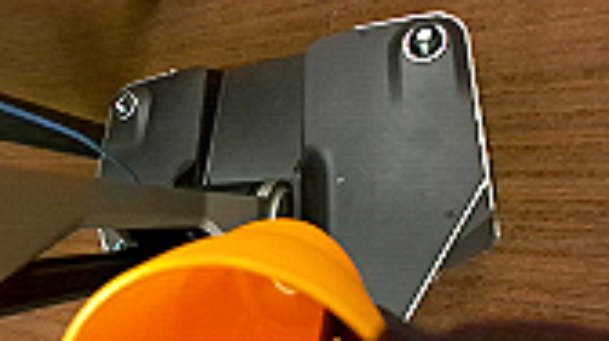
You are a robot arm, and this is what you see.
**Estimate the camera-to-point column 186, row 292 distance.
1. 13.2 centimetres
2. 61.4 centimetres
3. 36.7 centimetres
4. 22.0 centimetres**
1

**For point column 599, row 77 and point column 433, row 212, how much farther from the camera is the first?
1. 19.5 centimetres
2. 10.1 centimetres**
2

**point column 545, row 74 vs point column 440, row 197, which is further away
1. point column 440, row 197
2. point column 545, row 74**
2

